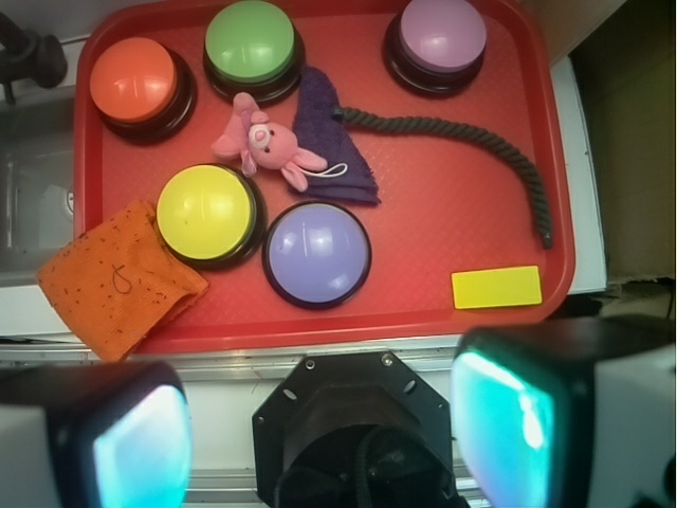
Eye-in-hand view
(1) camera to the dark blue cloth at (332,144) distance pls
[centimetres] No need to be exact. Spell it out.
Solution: Twenty-seven centimetres
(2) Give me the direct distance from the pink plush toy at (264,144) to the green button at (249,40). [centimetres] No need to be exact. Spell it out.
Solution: Nine centimetres
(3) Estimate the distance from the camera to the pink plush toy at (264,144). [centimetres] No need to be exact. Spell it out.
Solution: Twenty-five centimetres
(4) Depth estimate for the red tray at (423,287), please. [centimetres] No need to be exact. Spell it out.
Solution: Twenty-nine centimetres
